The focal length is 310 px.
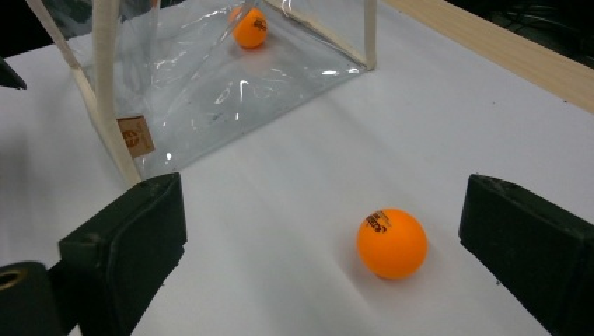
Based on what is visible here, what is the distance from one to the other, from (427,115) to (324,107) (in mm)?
90

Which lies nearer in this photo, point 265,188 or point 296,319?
point 296,319

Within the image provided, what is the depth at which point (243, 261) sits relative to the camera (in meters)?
0.199

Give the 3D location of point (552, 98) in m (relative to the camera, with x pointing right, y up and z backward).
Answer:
(0.225, 0.061, -0.266)

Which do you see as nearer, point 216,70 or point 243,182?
point 243,182

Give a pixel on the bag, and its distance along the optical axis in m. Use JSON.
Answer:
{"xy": [250, 28], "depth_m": 0.324}

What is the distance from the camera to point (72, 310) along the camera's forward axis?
0.186ft

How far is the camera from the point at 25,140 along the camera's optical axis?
0.276 metres

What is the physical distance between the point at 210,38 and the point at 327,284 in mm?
306

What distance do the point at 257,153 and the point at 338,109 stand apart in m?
0.084

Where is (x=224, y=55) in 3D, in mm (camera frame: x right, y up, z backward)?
(-79, 124, -336)

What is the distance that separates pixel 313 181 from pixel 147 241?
0.560 feet

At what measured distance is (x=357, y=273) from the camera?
18.9 cm

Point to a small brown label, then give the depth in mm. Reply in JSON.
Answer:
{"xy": [135, 136], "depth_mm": 217}

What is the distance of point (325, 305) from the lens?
0.590 ft

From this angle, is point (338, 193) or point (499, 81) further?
point (499, 81)

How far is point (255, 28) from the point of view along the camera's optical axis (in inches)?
12.78

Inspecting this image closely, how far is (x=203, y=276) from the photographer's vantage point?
7.66 inches

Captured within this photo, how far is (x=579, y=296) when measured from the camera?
6.0cm
